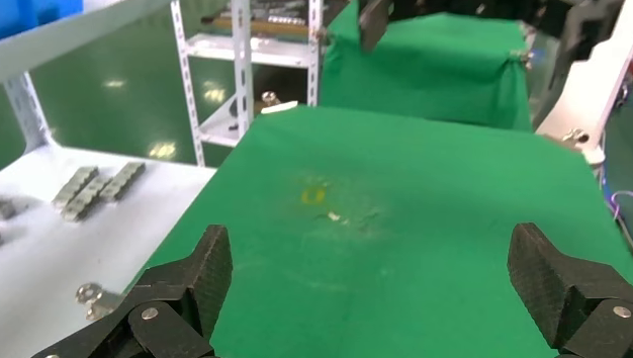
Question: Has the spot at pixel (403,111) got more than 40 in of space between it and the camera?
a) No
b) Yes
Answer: b)

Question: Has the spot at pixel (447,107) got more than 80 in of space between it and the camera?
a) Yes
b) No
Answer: b)

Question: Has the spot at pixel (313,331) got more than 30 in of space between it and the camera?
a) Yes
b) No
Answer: b)

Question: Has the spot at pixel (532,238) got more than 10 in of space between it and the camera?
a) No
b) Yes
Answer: a)

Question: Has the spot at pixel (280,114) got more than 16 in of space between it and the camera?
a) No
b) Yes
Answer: b)

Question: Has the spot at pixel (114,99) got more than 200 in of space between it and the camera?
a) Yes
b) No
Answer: b)

